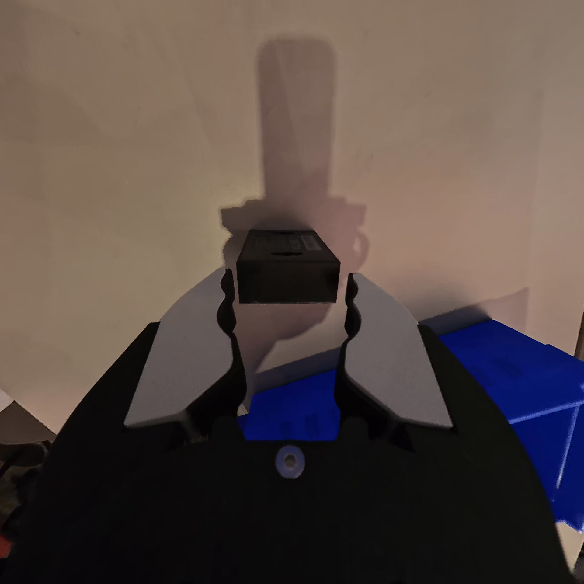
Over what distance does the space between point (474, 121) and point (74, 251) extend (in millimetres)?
311

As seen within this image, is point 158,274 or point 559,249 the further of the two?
point 559,249

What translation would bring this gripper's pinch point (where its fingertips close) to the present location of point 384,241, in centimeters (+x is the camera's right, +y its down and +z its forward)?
(7.9, -3.2, 6.4)

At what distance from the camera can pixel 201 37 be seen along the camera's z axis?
144 millimetres

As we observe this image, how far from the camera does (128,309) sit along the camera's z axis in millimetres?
213

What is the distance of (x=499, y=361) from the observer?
201mm

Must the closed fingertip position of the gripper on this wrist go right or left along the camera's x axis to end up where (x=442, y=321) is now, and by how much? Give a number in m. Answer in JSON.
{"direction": "right", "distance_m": 0.152}

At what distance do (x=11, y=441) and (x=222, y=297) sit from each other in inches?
23.46

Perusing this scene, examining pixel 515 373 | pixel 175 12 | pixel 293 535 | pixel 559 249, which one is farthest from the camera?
pixel 559 249

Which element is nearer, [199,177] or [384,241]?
[199,177]

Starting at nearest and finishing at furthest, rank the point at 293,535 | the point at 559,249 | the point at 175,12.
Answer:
the point at 293,535
the point at 175,12
the point at 559,249

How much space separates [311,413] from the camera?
0.22m

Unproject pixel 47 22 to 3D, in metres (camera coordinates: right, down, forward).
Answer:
(-0.136, -0.150, 0.136)

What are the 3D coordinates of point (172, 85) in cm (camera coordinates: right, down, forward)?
(-7.5, -12.8, 15.2)

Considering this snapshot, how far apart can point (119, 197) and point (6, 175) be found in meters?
0.07

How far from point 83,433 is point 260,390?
224mm

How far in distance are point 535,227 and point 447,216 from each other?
0.08 meters

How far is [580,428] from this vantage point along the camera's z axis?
0.20 meters

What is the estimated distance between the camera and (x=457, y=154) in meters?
0.18

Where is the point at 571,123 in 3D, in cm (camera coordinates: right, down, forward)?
(20.6, -12.4, 18.0)

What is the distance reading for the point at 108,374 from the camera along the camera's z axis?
0.228ft

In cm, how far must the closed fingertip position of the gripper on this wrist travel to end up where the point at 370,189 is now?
10.2

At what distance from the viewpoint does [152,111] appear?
0.16m

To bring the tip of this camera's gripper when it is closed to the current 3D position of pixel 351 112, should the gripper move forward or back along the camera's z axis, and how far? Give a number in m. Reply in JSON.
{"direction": "forward", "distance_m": 0.024}

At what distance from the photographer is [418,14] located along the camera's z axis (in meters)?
0.15

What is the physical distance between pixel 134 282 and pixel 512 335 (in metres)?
0.33

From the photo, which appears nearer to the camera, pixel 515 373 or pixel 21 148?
pixel 21 148
